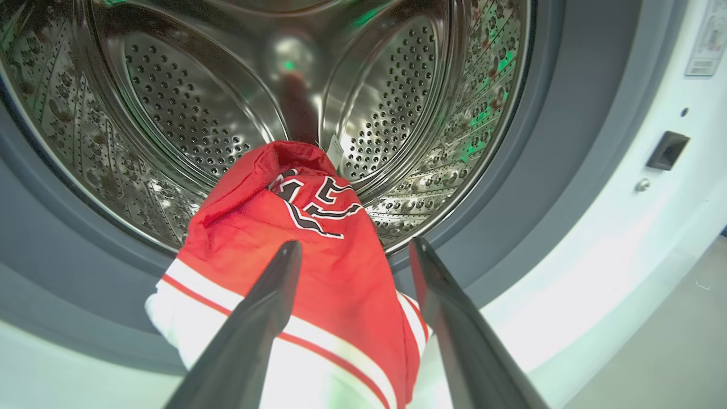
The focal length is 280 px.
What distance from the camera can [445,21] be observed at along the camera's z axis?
0.369m

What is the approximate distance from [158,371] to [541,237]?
20.6 cm

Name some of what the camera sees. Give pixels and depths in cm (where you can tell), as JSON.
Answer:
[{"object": "steel drum", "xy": [170, 113]}, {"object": "grey gasket", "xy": [568, 142], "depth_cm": 13.9}]

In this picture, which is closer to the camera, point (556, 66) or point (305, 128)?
point (556, 66)

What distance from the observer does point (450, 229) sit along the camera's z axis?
0.196 meters

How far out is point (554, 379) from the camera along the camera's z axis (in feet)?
0.734

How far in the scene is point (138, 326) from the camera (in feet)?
0.418

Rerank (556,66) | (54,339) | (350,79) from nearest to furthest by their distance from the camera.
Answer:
(54,339), (556,66), (350,79)

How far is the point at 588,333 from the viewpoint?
191 millimetres

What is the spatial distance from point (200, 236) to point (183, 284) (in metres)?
0.026

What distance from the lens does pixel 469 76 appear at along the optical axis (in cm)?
36.7

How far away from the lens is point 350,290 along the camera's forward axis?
0.433ft

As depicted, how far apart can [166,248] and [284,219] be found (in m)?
0.085

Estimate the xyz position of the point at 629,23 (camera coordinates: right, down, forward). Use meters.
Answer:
(0.108, -0.070, 0.106)

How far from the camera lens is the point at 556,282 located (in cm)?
17.8

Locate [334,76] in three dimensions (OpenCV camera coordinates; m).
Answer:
(-0.037, -0.159, 0.369)

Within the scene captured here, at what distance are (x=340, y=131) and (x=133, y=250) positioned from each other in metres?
0.295

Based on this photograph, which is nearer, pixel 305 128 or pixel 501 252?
pixel 501 252
